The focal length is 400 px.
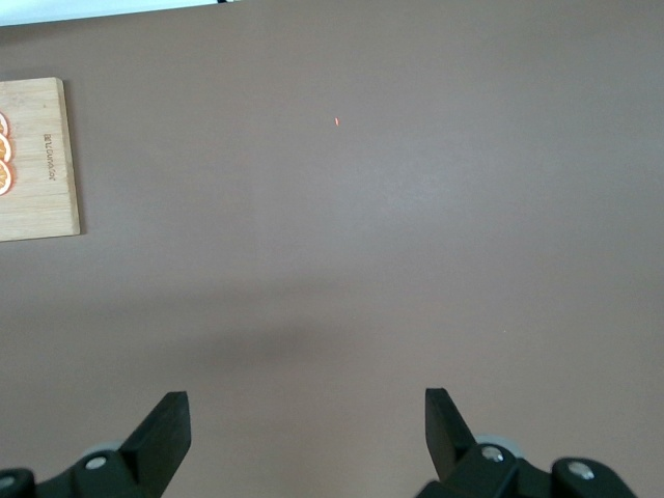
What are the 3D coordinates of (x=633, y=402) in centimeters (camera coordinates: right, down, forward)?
(47.4, 24.1, 63.2)

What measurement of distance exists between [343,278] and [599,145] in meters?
0.442

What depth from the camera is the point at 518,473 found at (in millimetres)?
99

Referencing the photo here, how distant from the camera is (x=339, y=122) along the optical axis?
0.618m

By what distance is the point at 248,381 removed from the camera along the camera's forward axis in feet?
2.120

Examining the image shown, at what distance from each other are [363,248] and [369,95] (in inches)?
9.23

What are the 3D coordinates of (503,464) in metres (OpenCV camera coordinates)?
(0.042, 0.053, 0.099)

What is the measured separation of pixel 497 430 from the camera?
2.099 feet

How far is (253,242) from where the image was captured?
2.075 ft

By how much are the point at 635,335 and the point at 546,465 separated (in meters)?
0.251

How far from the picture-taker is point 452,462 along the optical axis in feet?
0.391

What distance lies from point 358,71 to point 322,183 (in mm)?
180

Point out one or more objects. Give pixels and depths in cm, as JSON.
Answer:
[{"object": "cutting board", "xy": [43, 156], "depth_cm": 61.0}]

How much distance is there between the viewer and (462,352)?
24.97 inches

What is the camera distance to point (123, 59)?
24.43 inches
